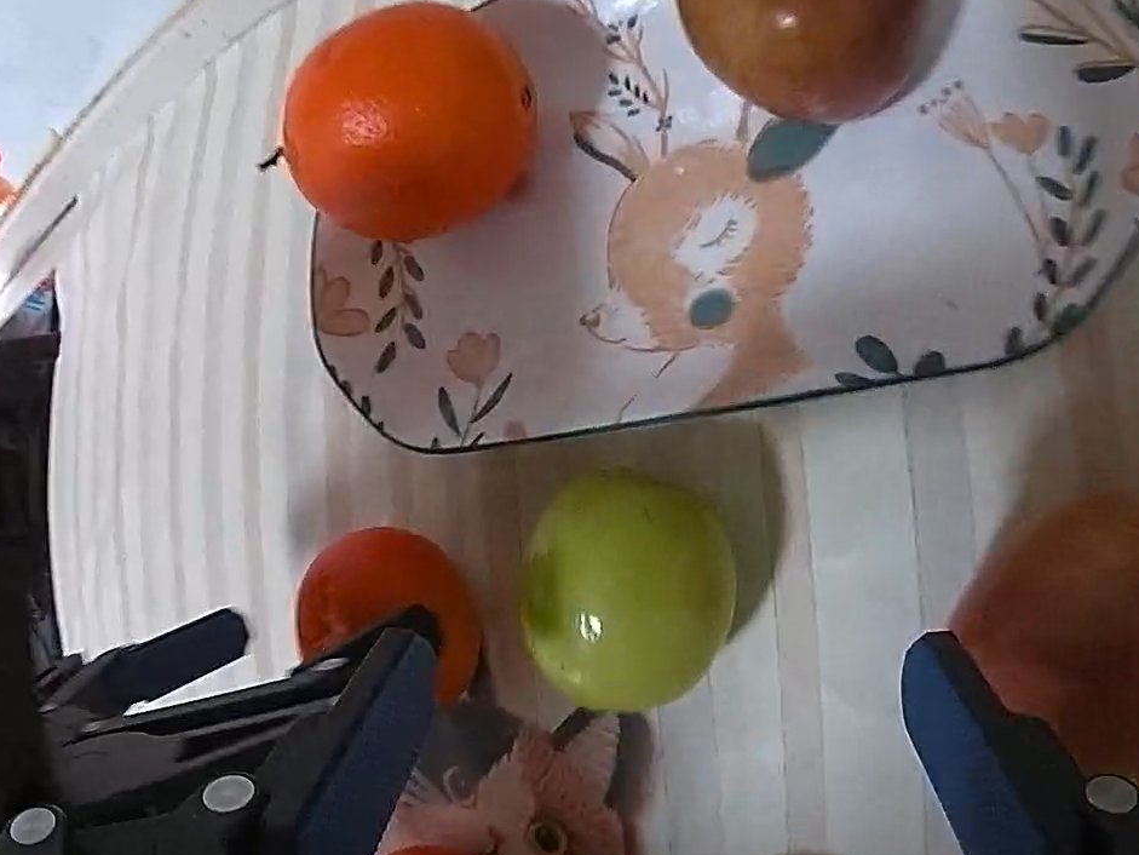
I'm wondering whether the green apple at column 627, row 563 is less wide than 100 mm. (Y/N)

Y.

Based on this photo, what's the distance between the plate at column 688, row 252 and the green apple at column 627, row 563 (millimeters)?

About 93 mm.

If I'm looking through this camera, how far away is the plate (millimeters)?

About 210 mm.

